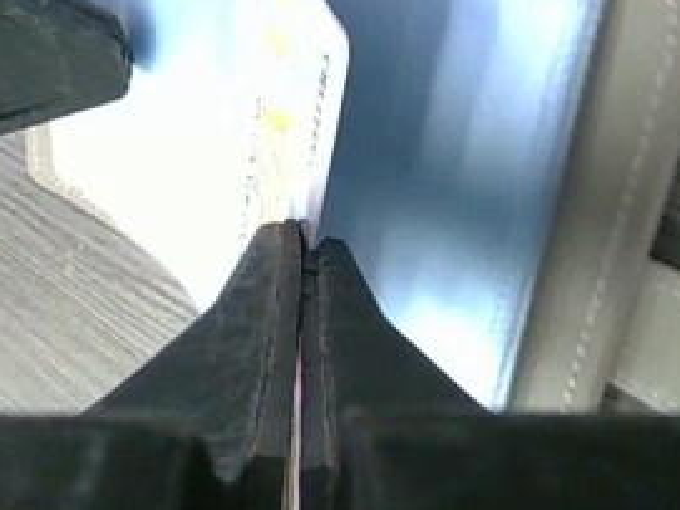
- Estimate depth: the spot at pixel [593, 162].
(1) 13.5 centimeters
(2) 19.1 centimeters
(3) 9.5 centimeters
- 1
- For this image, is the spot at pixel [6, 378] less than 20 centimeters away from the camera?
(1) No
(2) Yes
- 1
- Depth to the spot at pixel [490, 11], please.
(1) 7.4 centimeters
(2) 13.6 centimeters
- 2
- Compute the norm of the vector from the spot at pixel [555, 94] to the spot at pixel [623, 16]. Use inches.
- 0.6 inches
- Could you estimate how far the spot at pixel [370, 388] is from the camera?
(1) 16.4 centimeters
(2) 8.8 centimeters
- 2
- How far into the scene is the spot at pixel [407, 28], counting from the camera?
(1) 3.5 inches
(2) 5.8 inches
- 2
